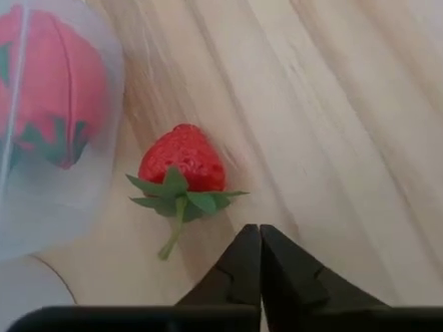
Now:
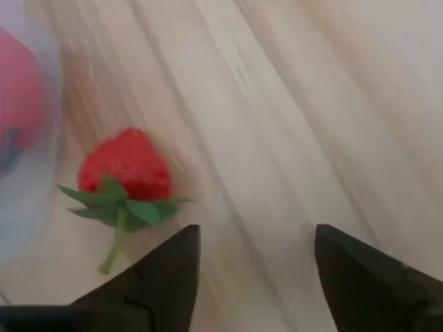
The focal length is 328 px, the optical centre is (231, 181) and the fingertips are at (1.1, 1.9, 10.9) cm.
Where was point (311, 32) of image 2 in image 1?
[366, 30]
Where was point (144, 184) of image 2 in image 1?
[202, 177]
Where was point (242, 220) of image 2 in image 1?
[290, 212]
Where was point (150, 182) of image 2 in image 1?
[207, 175]
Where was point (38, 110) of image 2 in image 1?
[101, 106]
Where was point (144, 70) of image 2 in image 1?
[200, 70]
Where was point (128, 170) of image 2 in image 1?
[187, 164]
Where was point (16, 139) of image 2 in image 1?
[83, 132]
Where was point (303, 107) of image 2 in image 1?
[355, 104]
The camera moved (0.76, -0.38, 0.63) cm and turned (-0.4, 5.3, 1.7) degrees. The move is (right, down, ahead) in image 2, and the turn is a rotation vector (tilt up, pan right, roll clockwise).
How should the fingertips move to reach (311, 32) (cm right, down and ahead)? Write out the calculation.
In image 1: (366, 30)
Lens distortion: small
With the camera's turn undone = (366, 30) rotated by (0.4, -5.3, -1.7) degrees = (328, 29)
Shift in x = 328 - 311 = 17 px
Pixels from centre = 328 - 231 = 97 px
Depth = (focal length × move right - pixels from centre × move ahead) / shift = (328 × 0.76 - 97 × 0.63) / 17 = (249.28 - 61.11) / 17 = 188.17 / 17 = 11.1 cm
Right of the camera = (x - centre x) × depth / focal length = (311 - 231) × 11.1 / 328 = 2.7 cm
Down from the camera = (y - centre y) × depth / focal length = (32 - 181) × 11.1 / 328 = -5.0 cm
Offset = (right, down, depth) - fingertips = (2.7, -5.0, 11.1) - (1.1, 1.9, 10.9) = (1.6, -6.9, 0.2) cm
Is that point where the fingertips would close? no
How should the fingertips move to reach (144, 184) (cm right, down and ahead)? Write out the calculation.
In image 1: (202, 177)
Lens distortion: small
With the camera's turn undone = (202, 177) rotated by (0.4, -5.3, -1.7) degrees = (171, 176)
Shift in x = 171 - 144 = 27 px
Pixels from centre = 171 - 231 = -60 px
Depth = (focal length × move right - pixels from centre × move ahead) / shift = (328 × 0.76 - (-60) × 0.63) / 27 = (249.28 - (-37.8)) / 27 = 287.08 / 27 = 10.6 cm
Right of the camera = (x - centre x) × depth / focal length = (144 - 231) × 10.6 / 328 = -2.8 cm
Down from the camera = (y - centre y) × depth / focal length = (184 - 181) × 10.6 / 328 = 0.1 cm
Offset = (right, down, depth) - fingertips = (-2.8, 0.1, 10.6) - (1.1, 1.9, 10.9) = (-3.9, -1.8, -0.3) cm
Is that point where the fingertips would close? maybe
